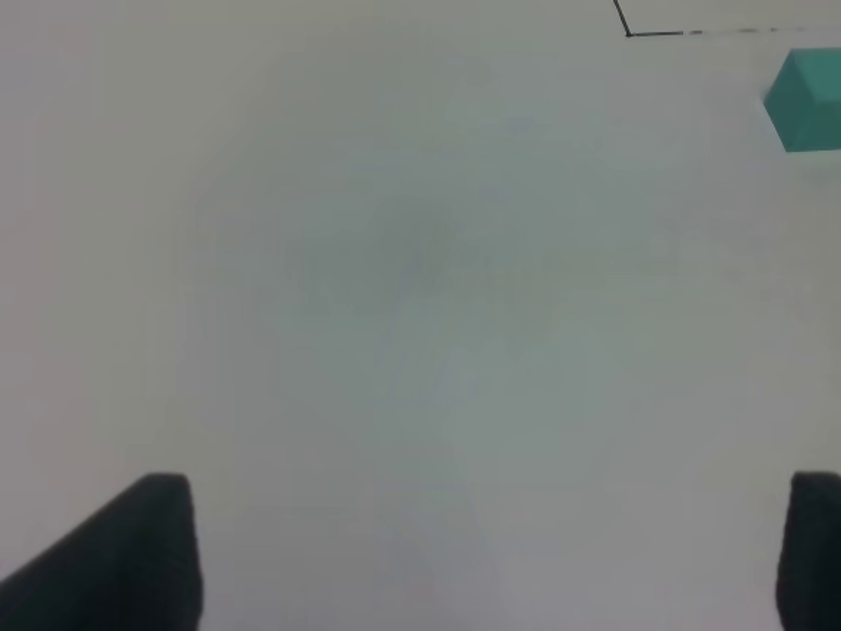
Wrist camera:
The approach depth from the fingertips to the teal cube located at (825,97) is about 14 inches.
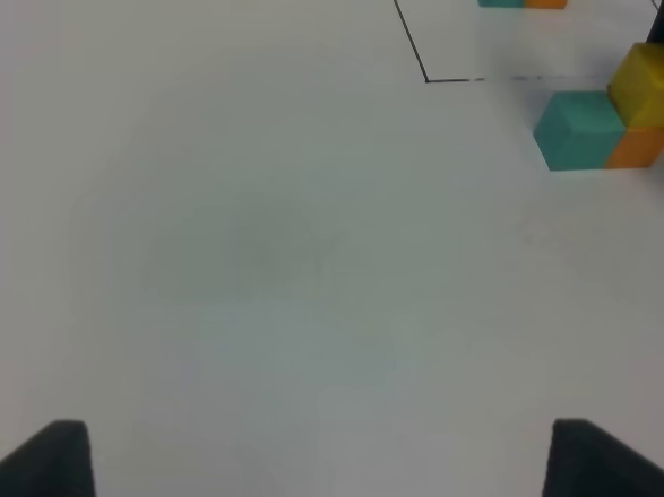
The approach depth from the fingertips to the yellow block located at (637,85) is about 15 inches.
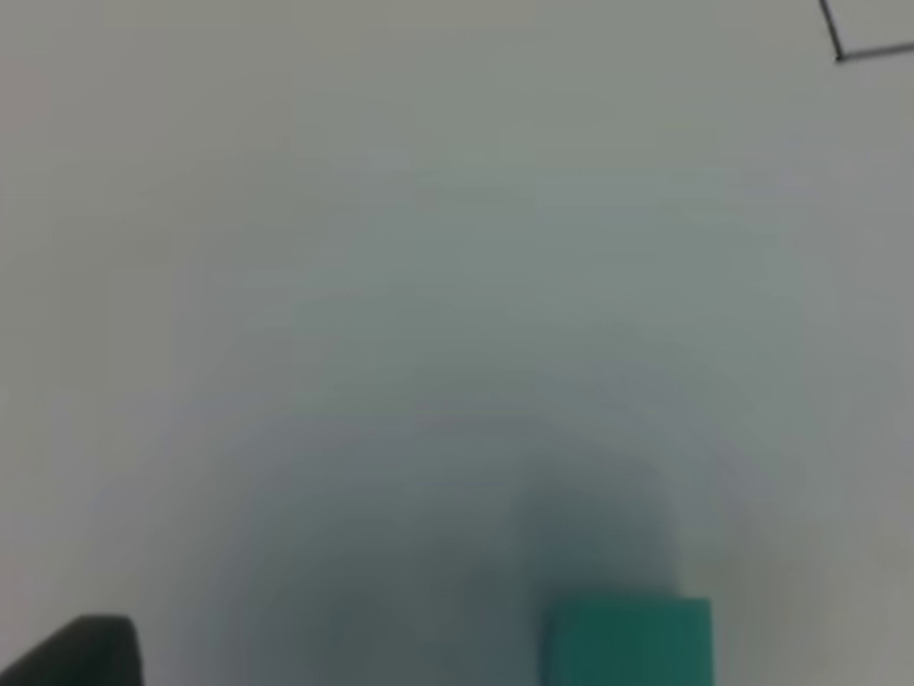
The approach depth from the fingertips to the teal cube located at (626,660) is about 5 inches.
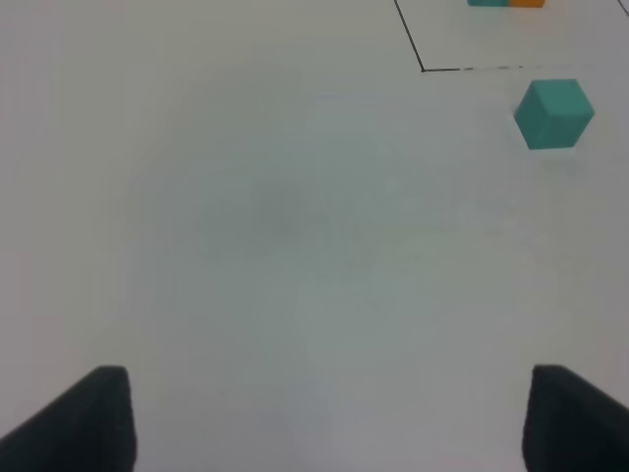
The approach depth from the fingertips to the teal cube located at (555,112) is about 14 inches.
